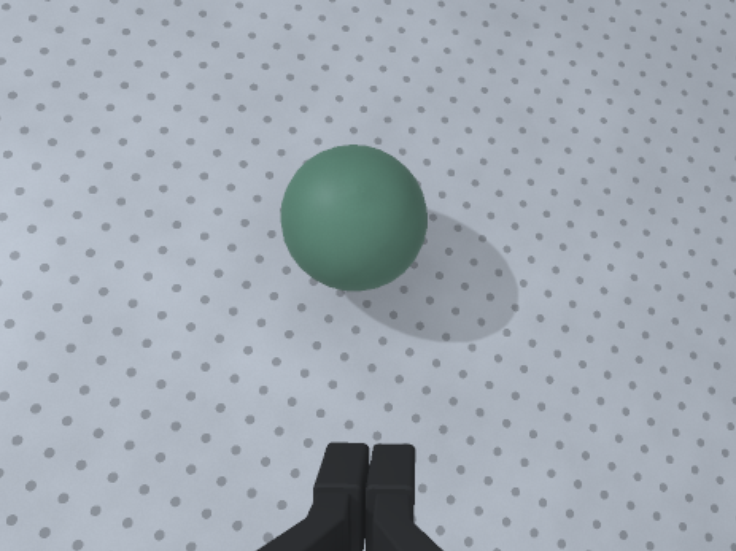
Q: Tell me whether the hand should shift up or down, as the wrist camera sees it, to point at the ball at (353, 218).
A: up
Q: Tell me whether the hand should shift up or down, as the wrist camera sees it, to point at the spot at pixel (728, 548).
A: down
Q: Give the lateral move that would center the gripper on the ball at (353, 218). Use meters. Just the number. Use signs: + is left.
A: 0.017
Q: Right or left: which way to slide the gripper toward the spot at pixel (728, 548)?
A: right
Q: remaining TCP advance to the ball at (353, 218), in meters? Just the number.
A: 0.117
